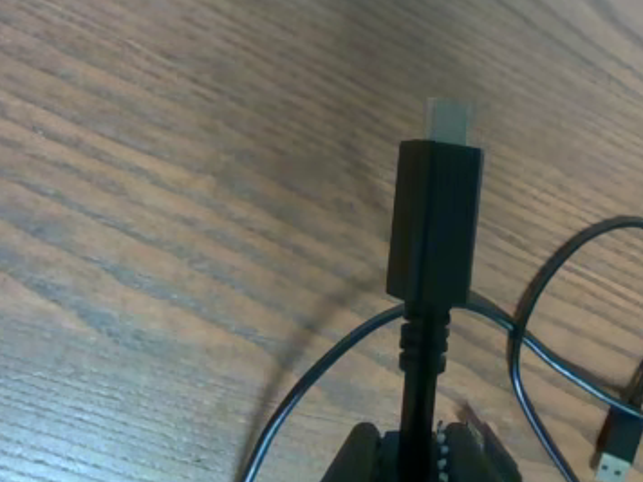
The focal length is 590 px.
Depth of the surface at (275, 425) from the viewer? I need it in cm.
23.4
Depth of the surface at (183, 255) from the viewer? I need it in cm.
23.5
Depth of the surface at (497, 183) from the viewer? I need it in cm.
26.4
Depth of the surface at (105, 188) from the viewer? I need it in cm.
23.2
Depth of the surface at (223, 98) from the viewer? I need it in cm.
24.4
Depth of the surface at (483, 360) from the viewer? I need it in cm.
25.3
